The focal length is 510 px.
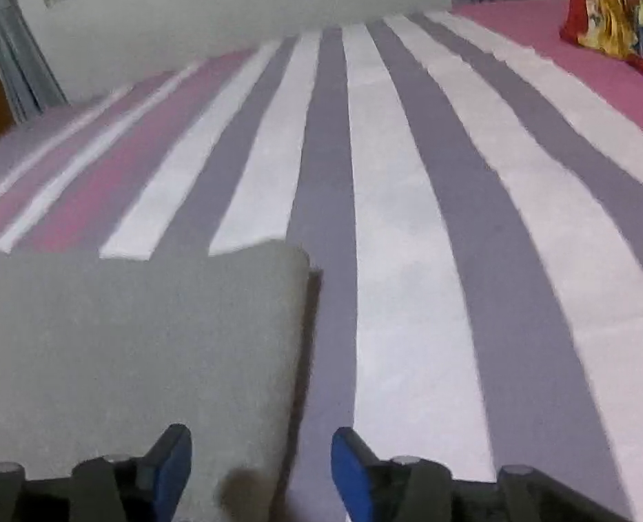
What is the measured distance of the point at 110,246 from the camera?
380 mm

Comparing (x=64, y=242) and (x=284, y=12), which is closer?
(x=64, y=242)

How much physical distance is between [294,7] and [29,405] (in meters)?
1.914

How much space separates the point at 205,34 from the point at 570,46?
157.5cm

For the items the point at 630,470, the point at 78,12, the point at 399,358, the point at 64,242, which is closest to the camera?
the point at 630,470

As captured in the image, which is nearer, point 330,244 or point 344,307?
point 344,307

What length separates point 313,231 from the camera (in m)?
0.333

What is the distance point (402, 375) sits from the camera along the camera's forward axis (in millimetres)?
216

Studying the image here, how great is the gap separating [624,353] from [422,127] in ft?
0.963

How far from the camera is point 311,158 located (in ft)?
1.426

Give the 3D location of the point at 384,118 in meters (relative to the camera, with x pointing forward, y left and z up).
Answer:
(0.479, -0.062, 0.138)

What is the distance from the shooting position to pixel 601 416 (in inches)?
6.71

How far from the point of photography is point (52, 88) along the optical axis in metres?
1.827

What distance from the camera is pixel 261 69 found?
86.2 cm

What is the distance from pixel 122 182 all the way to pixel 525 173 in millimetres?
398

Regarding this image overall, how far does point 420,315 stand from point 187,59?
194.6cm

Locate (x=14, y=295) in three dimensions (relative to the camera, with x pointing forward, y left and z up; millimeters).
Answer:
(322, 221, -21)

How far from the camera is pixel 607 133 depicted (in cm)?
37.4

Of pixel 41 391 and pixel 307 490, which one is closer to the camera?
pixel 307 490

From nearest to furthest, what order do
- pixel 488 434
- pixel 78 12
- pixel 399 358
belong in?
1. pixel 488 434
2. pixel 399 358
3. pixel 78 12

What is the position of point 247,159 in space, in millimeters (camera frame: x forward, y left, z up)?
(473, 68, 96)

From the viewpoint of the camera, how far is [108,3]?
1762mm

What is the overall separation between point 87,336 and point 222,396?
10.8cm
